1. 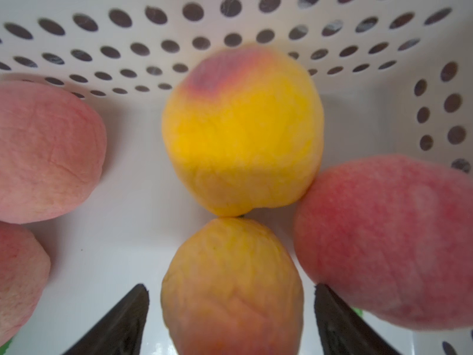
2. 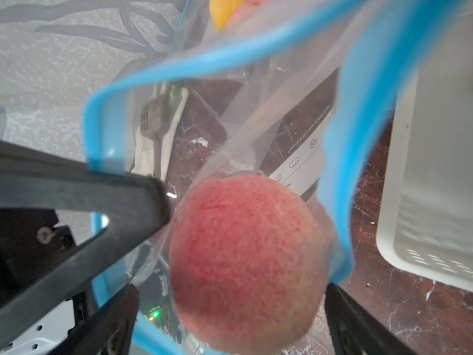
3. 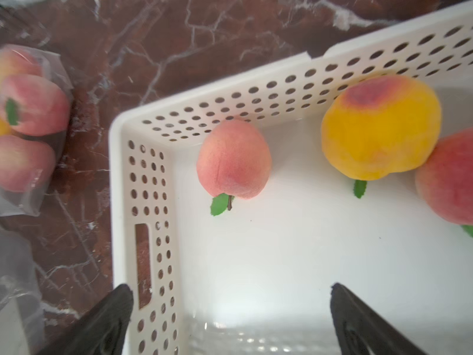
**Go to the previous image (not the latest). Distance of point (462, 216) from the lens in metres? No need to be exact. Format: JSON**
{"estimate_m": 0.20}

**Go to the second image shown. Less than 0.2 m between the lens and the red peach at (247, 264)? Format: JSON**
{"estimate": true}

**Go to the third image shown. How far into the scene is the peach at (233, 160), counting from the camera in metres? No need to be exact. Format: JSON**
{"estimate_m": 0.17}

